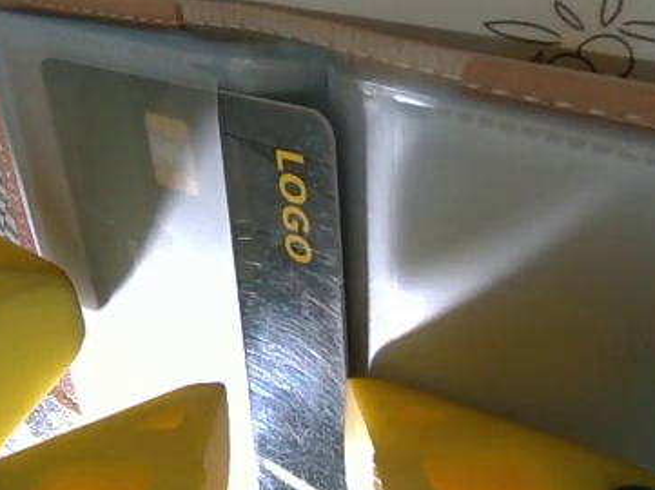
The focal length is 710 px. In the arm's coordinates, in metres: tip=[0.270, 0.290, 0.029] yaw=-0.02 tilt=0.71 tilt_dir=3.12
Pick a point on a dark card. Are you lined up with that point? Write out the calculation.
Dark card: pixel (283, 254)
Going straight down, the gripper lands at: (345, 361)
Gap right in the image ≈ -0.010 m
Gap up in the image ≈ 0.015 m
Image right, in the arm's axes = (cos(yaw), sin(yaw)) = (cos(-0.02), sin(-0.02)) = (1.000, -0.020)
Image up, in the arm's axes = (-sin(yaw), cos(yaw)) = (0.020, 1.000)
Move = gap right * image right + gap up * image up = -0.010 * (1.000, -0.020) + 0.015 * (0.020, 1.000) = (-0.010, 0.015) m
Goal = tip + move = (0.270, 0.290) + (-0.010, 0.015) = (0.260, 0.305) m
Length of the move = sqrt((-0.010)^2 + 0.015^2) = 0.018 m
Lined up (within 0.02 m)? 0.018 < 0.02, so yes
